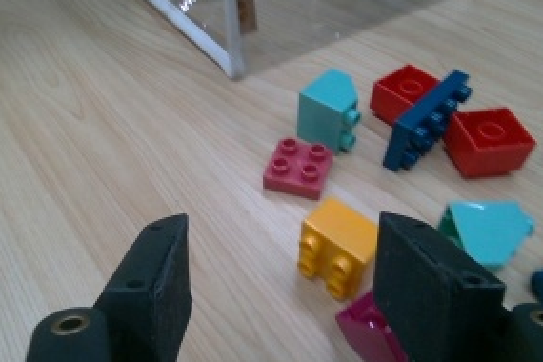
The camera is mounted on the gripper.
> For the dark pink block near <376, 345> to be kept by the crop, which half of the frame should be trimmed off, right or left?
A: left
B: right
A: left
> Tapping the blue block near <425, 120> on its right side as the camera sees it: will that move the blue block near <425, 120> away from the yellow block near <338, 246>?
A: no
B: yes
A: no
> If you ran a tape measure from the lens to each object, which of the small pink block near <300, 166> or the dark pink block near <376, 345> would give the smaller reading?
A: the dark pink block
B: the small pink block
A: the dark pink block
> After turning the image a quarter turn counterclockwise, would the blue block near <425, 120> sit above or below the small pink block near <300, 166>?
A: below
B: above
B: above
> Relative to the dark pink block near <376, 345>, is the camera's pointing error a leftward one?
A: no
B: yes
B: yes
